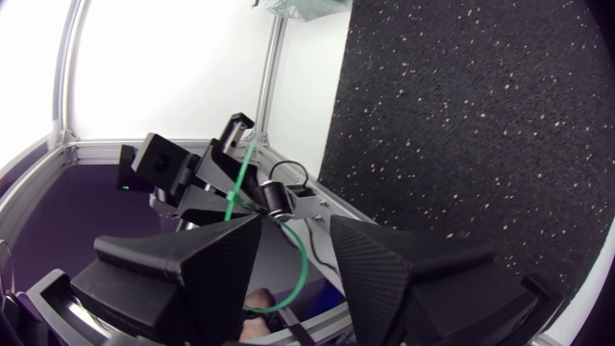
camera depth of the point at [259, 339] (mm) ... 160
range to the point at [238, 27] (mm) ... 638
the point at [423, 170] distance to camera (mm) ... 303
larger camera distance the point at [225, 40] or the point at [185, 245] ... point at [225, 40]
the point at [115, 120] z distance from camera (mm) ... 523
